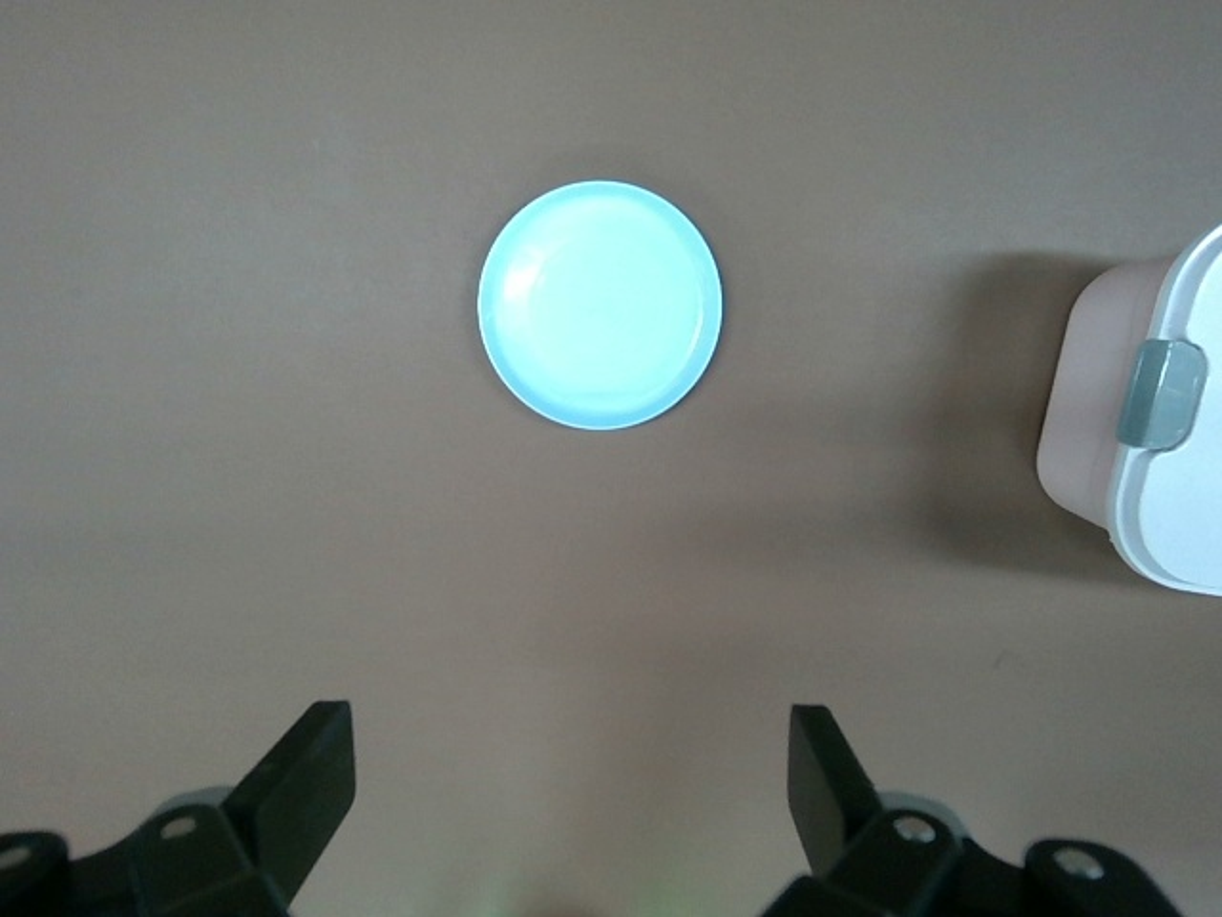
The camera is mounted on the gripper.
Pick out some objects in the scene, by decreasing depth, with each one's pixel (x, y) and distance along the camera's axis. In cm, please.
light blue plate: [600, 304]; 57.7 cm
white plastic container: [1131, 444]; 45.2 cm

